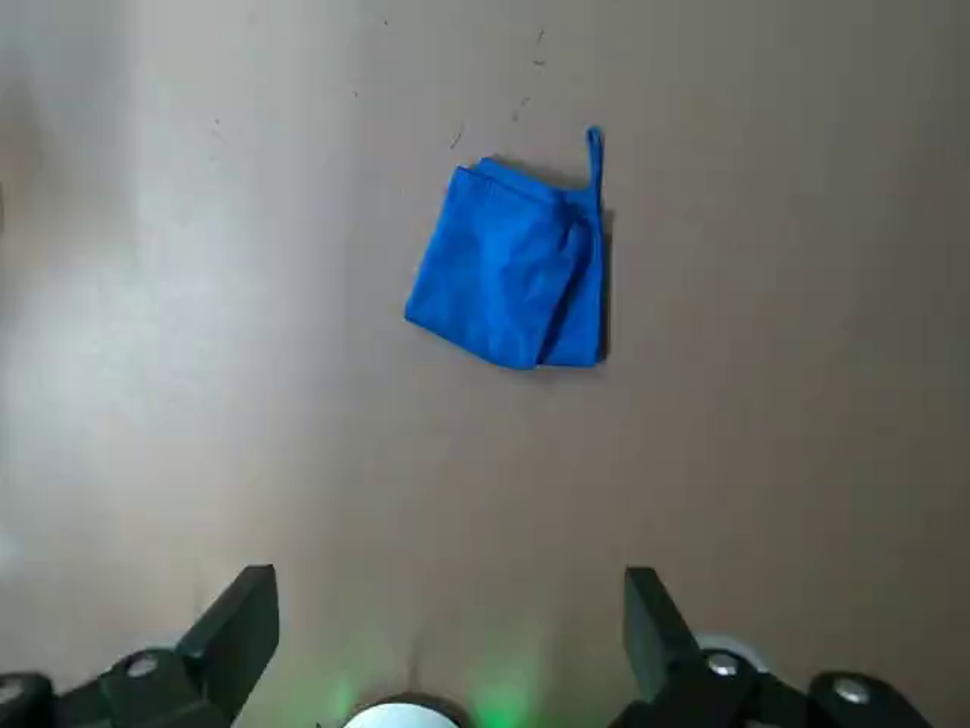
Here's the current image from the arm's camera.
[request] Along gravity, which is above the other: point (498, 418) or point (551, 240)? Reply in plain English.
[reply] Point (551, 240) is higher.
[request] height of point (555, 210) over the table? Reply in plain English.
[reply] It's 3.3 cm up.
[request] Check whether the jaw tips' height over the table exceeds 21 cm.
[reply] Yes.
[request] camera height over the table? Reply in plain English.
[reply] The camera is at 49.4 cm.
